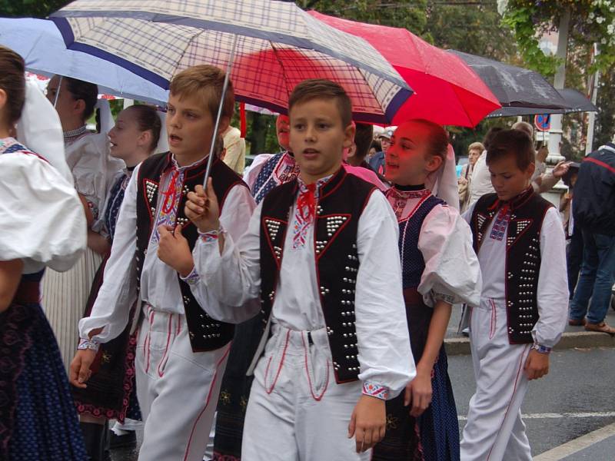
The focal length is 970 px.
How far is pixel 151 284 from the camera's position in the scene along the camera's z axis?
12.0 ft

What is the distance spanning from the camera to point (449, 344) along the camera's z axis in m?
8.68

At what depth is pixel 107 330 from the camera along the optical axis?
12.3 feet

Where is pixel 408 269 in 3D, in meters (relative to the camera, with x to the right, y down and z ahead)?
(0.42, 0.16, 4.05)

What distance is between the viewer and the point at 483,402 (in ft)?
16.2

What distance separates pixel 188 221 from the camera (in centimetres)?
358

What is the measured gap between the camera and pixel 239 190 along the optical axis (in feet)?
12.1

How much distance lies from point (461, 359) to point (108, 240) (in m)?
4.35

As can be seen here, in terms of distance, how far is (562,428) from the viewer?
6.61 meters

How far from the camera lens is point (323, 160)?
326 cm

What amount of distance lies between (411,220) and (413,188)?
0.59 ft

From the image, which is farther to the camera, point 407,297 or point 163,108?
point 163,108

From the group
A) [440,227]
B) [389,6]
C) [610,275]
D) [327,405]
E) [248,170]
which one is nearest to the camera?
[327,405]

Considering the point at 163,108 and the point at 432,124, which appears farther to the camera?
the point at 163,108

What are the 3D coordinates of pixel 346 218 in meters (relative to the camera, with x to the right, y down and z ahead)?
(0.13, -0.04, 3.19)

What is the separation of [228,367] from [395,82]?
4.47ft

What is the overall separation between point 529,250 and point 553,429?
2199mm

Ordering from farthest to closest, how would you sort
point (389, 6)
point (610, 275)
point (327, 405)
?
point (389, 6), point (610, 275), point (327, 405)

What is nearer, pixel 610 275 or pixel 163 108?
pixel 163 108

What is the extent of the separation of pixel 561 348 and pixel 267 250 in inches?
265

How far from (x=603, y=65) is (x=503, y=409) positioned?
5624 mm

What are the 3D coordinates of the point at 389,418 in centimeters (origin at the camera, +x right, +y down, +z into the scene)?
(33, 76, 395)

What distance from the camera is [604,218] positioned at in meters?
9.56
